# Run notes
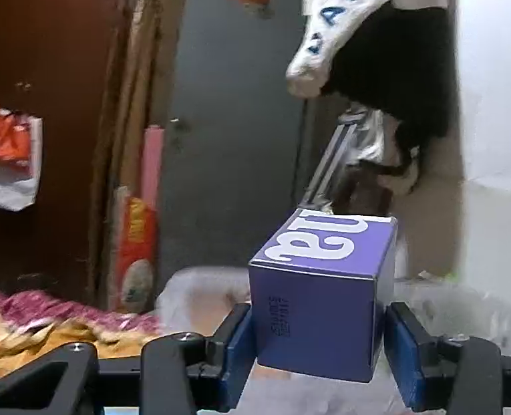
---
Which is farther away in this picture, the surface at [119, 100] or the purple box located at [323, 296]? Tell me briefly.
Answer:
It would be the surface at [119, 100].
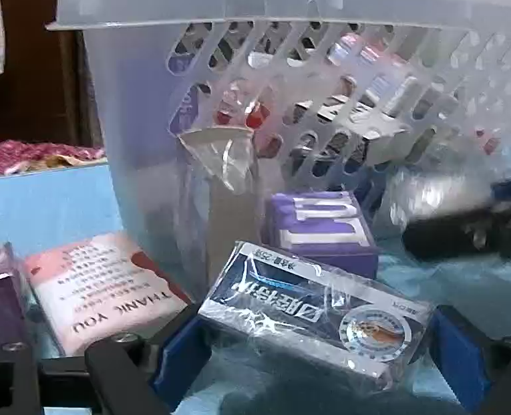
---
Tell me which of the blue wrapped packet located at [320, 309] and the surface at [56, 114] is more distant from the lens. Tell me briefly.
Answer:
The surface at [56, 114] is the more distant one.
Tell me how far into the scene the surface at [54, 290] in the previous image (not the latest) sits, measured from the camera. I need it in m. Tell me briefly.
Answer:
Maybe 2.27 metres.
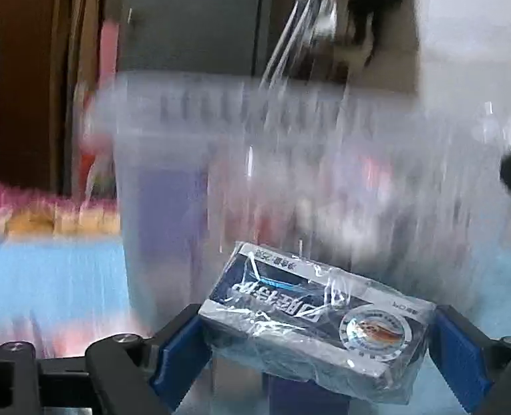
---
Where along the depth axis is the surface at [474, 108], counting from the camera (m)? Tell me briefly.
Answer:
Its depth is about 1.05 metres.
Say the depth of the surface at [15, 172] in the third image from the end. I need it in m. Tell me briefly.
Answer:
2.12 metres.
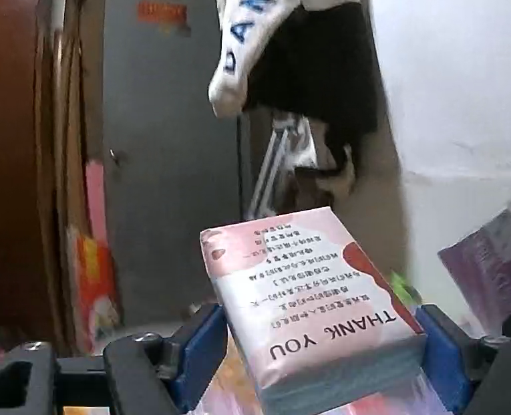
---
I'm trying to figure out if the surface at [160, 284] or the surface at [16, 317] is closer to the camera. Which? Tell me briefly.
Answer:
Should be the surface at [16, 317].
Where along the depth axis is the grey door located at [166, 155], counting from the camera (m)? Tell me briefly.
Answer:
Estimated at 2.65 metres.
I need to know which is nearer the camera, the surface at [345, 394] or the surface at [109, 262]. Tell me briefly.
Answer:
The surface at [345, 394], I think.
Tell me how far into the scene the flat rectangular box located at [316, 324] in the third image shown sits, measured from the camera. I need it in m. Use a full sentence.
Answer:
The camera is 0.13 metres from the flat rectangular box located at [316, 324] in the third image shown.
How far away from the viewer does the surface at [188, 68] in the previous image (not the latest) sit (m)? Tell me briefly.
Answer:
Its depth is about 2.61 metres.
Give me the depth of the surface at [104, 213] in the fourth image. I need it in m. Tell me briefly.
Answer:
It's 2.57 metres away.
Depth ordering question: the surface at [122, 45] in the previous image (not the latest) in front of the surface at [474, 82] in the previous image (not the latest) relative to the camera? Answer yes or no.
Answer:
No.
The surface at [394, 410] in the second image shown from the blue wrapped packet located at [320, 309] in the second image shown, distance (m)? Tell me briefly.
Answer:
Best guess: 0.05 metres.
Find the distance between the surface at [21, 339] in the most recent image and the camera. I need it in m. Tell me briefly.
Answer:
That's 2.16 metres.
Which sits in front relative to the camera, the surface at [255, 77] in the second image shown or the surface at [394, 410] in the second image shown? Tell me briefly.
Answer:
Closer: the surface at [394, 410] in the second image shown
